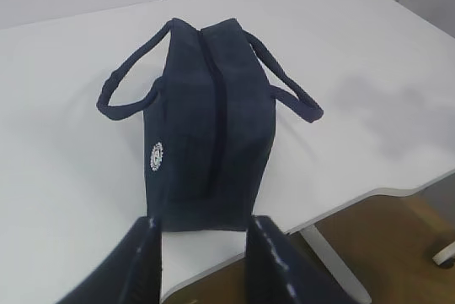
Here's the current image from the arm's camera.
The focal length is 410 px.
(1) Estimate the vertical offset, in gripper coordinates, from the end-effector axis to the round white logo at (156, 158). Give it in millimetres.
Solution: Move the gripper 125 mm down.
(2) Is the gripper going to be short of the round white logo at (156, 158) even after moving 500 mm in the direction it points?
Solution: Nope.
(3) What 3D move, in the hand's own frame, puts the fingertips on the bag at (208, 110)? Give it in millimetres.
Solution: Move 7 mm to the right, 43 mm down and 269 mm forward.
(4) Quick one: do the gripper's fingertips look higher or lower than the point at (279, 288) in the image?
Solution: The gripper's fingertips are higher in the image.
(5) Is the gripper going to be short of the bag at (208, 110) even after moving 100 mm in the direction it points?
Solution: Yep.
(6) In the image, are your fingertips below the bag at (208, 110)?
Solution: Yep.
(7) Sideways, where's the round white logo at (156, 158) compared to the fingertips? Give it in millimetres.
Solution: Looks like 51 mm to the left.
